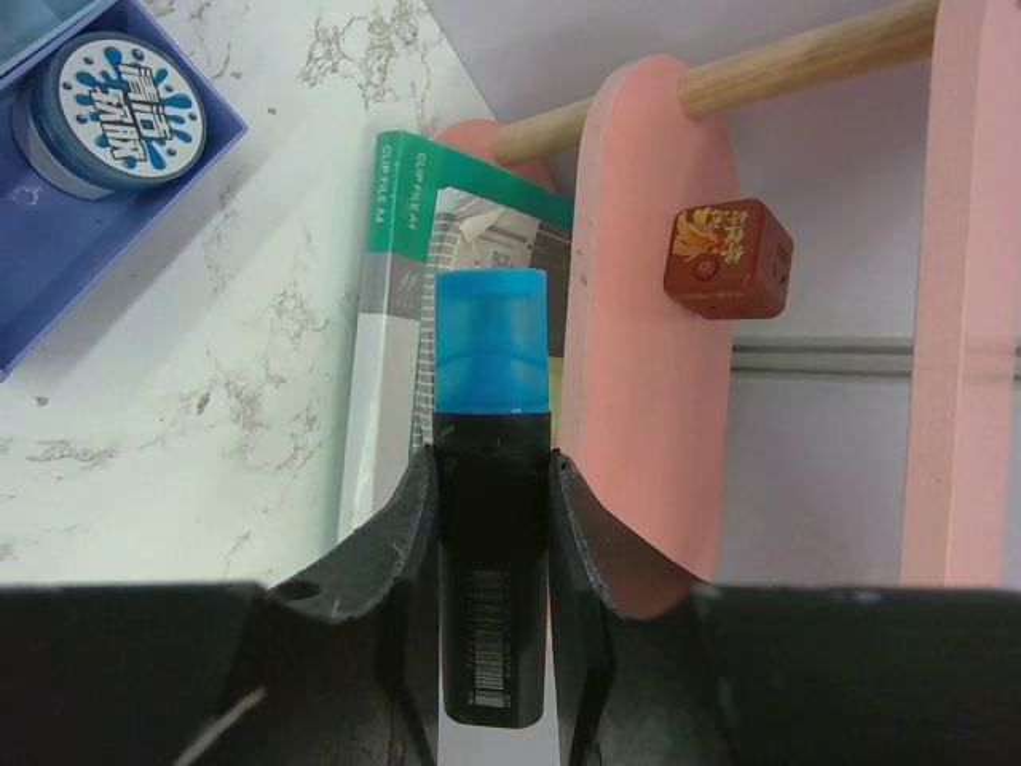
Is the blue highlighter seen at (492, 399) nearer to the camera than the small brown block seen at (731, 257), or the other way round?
The nearer to the camera, of the small brown block seen at (731, 257) and the blue highlighter seen at (492, 399), is the blue highlighter.
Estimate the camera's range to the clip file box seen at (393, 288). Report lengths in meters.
The clip file box seen at (393, 288) sits 0.42 meters from the camera.
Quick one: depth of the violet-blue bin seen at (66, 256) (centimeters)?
Looking through the camera, the violet-blue bin seen at (66, 256) is about 32 centimeters away.
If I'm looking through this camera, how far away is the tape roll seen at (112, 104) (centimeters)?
The tape roll seen at (112, 104) is at a depth of 27 centimeters.
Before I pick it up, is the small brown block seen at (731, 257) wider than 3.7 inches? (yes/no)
No.
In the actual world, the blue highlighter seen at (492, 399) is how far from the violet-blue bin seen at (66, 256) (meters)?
From the blue highlighter seen at (492, 399) to the violet-blue bin seen at (66, 256) it is 0.30 meters.
